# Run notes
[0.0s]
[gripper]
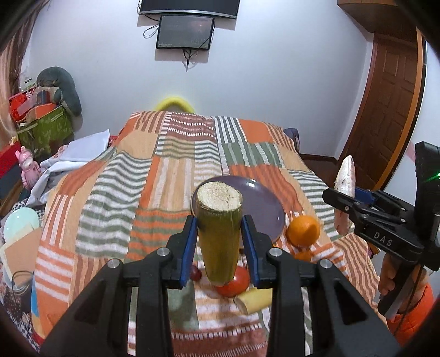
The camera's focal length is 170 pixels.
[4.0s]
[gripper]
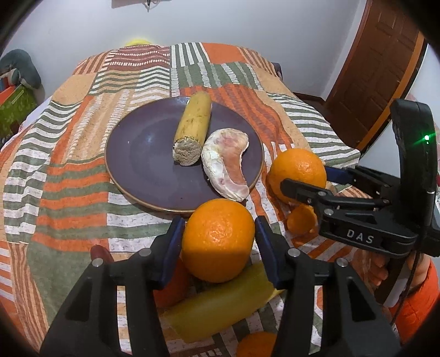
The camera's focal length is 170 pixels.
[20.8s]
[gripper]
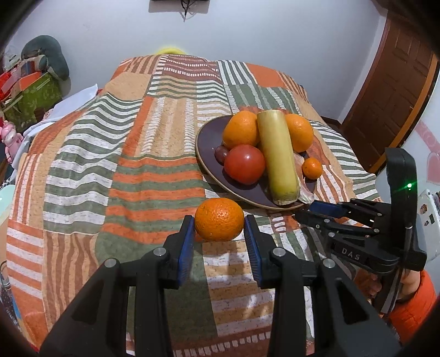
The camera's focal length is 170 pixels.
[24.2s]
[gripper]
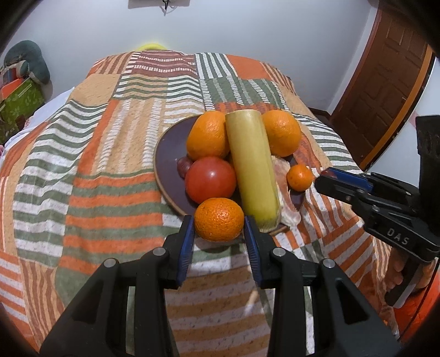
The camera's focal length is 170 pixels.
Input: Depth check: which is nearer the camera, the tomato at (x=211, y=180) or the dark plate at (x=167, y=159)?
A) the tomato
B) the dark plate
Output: A) the tomato
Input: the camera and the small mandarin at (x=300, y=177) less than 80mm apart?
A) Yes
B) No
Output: B) No
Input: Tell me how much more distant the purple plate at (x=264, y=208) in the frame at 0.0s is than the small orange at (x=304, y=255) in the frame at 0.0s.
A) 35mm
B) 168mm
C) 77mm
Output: C) 77mm
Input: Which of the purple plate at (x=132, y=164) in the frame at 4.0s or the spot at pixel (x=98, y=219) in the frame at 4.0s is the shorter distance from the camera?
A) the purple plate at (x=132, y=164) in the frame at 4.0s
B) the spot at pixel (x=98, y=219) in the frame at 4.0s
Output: B) the spot at pixel (x=98, y=219) in the frame at 4.0s
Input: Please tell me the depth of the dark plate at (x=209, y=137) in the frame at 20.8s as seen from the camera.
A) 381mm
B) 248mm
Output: B) 248mm
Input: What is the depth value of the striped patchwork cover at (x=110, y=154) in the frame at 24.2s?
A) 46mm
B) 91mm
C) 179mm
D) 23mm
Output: C) 179mm
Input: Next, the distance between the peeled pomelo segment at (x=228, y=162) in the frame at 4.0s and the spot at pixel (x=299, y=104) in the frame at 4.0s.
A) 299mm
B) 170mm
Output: A) 299mm
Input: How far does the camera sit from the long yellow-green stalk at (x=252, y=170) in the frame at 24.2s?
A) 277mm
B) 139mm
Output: B) 139mm
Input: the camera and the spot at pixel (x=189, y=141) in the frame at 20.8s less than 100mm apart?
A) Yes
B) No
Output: B) No
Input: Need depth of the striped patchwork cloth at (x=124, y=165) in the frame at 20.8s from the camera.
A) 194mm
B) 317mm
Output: A) 194mm
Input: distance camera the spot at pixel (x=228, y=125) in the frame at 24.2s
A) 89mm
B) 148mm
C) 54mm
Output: B) 148mm
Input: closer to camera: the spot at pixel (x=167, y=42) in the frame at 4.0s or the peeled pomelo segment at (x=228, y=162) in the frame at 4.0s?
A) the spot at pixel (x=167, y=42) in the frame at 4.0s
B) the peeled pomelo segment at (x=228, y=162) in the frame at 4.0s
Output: B) the peeled pomelo segment at (x=228, y=162) in the frame at 4.0s
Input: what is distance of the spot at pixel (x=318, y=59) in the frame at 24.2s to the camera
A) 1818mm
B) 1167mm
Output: B) 1167mm
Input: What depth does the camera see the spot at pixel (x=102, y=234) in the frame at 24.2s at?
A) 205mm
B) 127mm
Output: B) 127mm
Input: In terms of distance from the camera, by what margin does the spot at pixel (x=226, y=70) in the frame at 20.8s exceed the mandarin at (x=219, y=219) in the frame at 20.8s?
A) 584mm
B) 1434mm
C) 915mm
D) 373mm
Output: D) 373mm
